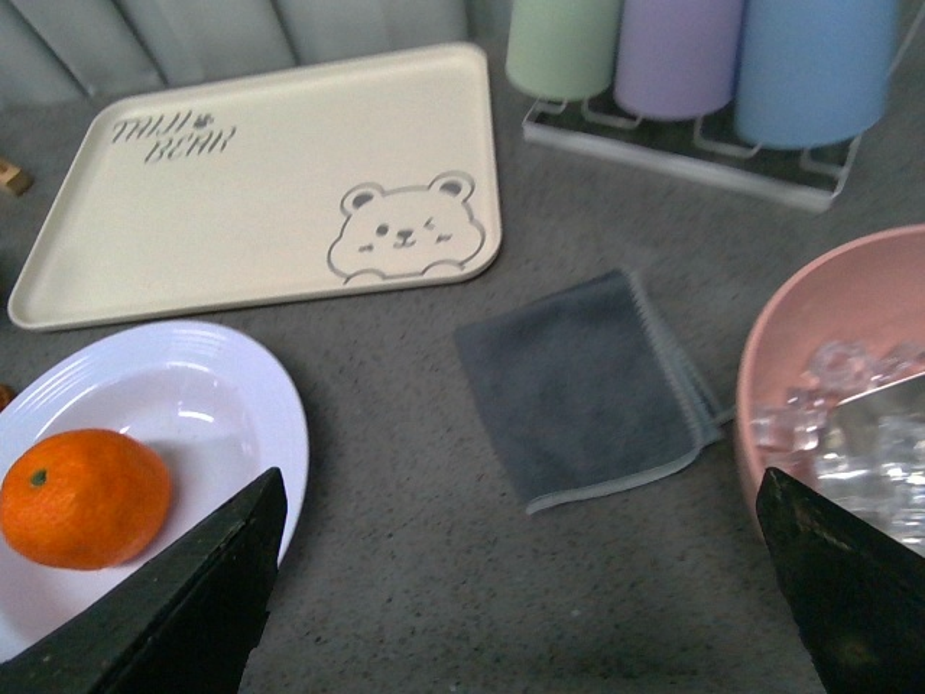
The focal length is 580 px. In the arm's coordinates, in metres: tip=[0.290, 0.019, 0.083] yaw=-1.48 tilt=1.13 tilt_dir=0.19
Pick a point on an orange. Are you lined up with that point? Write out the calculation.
Orange: pixel (84, 498)
Spot straight below the gripper: (559, 646)
Gap right in the image ≈ -0.225 m
Gap up in the image ≈ 0.058 m
Image right, in the arm's axes = (cos(yaw), sin(yaw)) = (cos(-1.48), sin(-1.48)) = (0.091, -0.996)
Image up, in the arm's axes = (-sin(yaw), cos(yaw)) = (0.996, 0.091)
Move = gap right × image right + gap up × image up = -0.225 × (0.091, -0.996) + 0.058 × (0.996, 0.091) = (0.037, 0.229) m
New position = tip + move = (0.290, 0.019) + (0.037, 0.229) = (0.327, 0.248) m
Length of the move = √(0.037² + 0.229²) = 0.232 m
Lined up (within 0.02 m)? 0.232 ≥ 0.02, so no
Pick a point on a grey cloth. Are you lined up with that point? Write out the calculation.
Grey cloth: pixel (596, 405)
Spot straight below the gripper: (559, 646)
Gap right in the image ≈ 0.030 m
Gap up in the image ≈ 0.122 m
Image right, in the arm's axes = (cos(yaw), sin(yaw)) = (cos(-1.48), sin(-1.48)) = (0.091, -0.996)
Image up, in the arm's axes = (-sin(yaw), cos(yaw)) = (0.996, 0.091)
Move = gap right × image right + gap up × image up = 0.030 × (0.091, -0.996) + 0.122 × (0.996, 0.091) = (0.124, -0.019) m
New position = tip + move = (0.290, 0.019) + (0.124, -0.019) = (0.414, 0.000) m
Length of the move = √(0.124² + (-0.019)²) = 0.125 m
Lined up (within 0.02 m)? 0.125 ≥ 0.02, so no
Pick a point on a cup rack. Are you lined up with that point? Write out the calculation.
Cup rack: pixel (701, 151)
Spot straight below the gripper: (559, 646)
Gap right in the image ≈ 0.128 m
Gap up in the image ≈ 0.320 m
Image right, in the arm's axes = (cos(yaw), sin(yaw)) = (cos(-1.48), sin(-1.48)) = (0.091, -0.996)
Image up, in the arm's axes = (-sin(yaw), cos(yaw)) = (0.996, 0.091)
Move = gap right × image right + gap up × image up = 0.128 × (0.091, -0.996) + 0.320 × (0.996, 0.091) = (0.330, -0.098) m
New position = tip + move = (0.290, 0.019) + (0.330, -0.098) = (0.620, -0.079) m
Length of the move = √(0.330² + (-0.098)²) = 0.344 m
Lined up (within 0.02 m)? 0.344 ≥ 0.02, so no
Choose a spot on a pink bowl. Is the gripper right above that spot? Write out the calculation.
Pink bowl: pixel (862, 289)
Spot straight below the gripper: (559, 646)
Gap right in the image ≈ 0.154 m
Gap up in the image ≈ 0.140 m
Image right, in the arm's axes = (cos(yaw), sin(yaw)) = (cos(-1.48), sin(-1.48)) = (0.091, -0.996)
Image up, in the arm's axes = (-sin(yaw), cos(yaw)) = (0.996, 0.091)
Move = gap right × image right + gap up × image up = 0.154 × (0.091, -0.996) + 0.140 × (0.996, 0.091) = (0.153, -0.141) m
New position = tip + move = (0.290, 0.019) + (0.153, -0.141) = (0.443, -0.122) m
Length of the move = √(0.153² + (-0.141)²) = 0.208 m
Lined up (within 0.02 m)? 0.208 ≥ 0.02, so no
